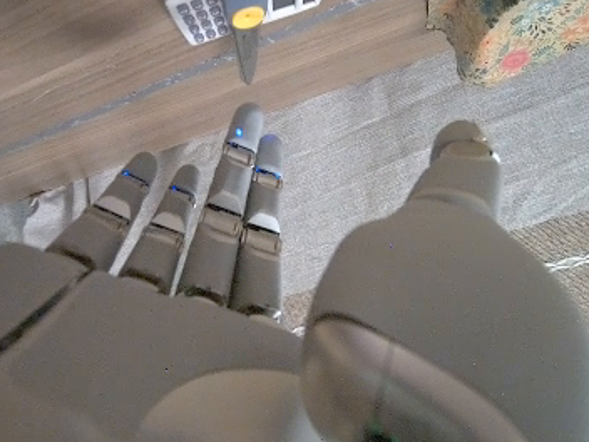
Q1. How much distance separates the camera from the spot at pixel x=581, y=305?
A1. Approx. 51 centimetres.

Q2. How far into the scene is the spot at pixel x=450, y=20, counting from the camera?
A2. Approx. 34 centimetres.

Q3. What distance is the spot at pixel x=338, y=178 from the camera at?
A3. Approx. 55 centimetres.

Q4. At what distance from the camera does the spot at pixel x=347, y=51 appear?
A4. Approx. 38 centimetres.

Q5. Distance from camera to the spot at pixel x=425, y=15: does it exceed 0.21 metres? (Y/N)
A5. Y.

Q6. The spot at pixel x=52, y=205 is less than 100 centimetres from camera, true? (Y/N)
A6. Y.

